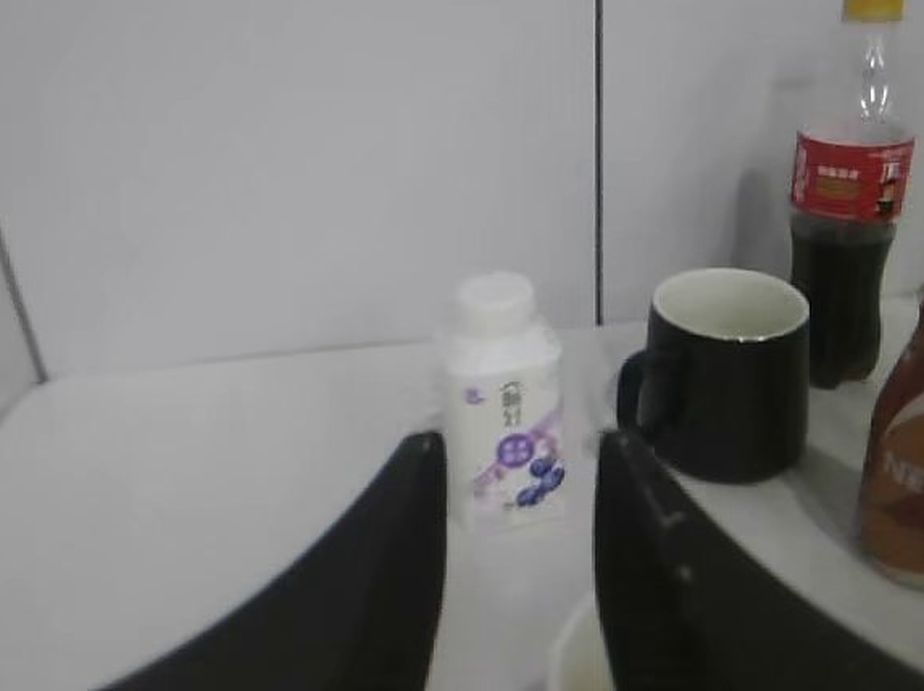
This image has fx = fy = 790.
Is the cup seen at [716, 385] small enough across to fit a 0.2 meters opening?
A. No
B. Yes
B

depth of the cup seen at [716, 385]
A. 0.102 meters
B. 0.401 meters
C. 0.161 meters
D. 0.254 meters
B

